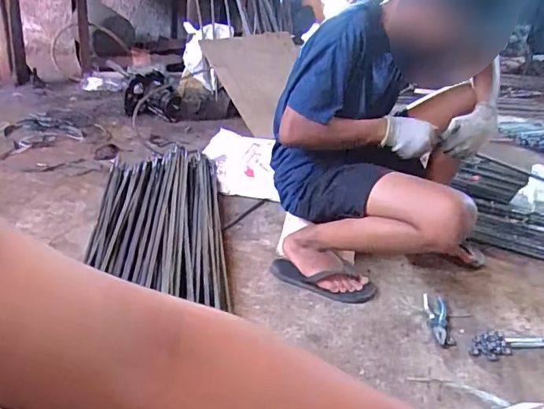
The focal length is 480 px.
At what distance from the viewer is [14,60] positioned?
2.513 m

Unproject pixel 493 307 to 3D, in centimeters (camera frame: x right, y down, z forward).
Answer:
(56.5, 26.4, 123.4)

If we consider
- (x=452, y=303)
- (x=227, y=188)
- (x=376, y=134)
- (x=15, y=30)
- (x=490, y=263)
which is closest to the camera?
(x=376, y=134)

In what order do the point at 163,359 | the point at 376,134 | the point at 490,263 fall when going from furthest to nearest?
the point at 490,263, the point at 376,134, the point at 163,359

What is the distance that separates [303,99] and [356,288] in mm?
489

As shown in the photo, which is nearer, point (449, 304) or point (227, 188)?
point (449, 304)

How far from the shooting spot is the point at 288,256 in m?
1.261

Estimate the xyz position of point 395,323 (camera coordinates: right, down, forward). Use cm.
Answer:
(28.8, 27.9, 113.2)

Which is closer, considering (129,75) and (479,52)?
(479,52)

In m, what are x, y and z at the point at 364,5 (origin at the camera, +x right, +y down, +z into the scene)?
(0.201, -0.434, 1.052)

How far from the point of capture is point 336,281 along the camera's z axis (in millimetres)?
1212

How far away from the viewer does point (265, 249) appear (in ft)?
4.513

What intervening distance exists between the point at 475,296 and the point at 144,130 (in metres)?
1.655

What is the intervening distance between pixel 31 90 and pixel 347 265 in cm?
193.2

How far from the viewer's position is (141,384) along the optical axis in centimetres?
25.3

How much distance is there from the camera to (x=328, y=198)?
3.677ft

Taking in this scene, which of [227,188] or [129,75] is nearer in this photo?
[227,188]

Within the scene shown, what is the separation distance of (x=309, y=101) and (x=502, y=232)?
2.764 ft

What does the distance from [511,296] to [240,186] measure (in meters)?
0.919

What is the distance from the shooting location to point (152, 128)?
2.311 metres

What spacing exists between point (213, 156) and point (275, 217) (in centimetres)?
41.0

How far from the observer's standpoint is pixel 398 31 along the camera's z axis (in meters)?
1.139

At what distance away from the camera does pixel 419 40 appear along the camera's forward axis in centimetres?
117.4
